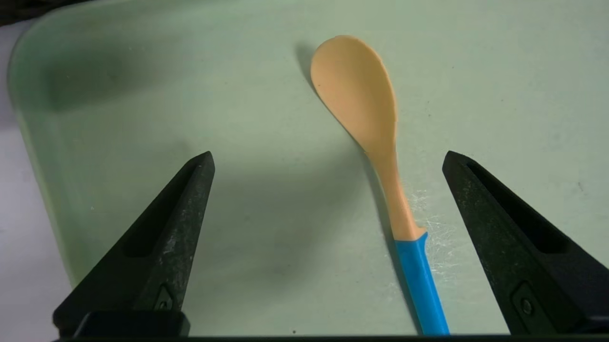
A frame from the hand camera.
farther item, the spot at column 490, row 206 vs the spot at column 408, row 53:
spot at column 408, row 53
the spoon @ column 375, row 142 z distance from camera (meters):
0.152
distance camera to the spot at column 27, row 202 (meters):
0.146
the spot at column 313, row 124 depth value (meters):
0.159
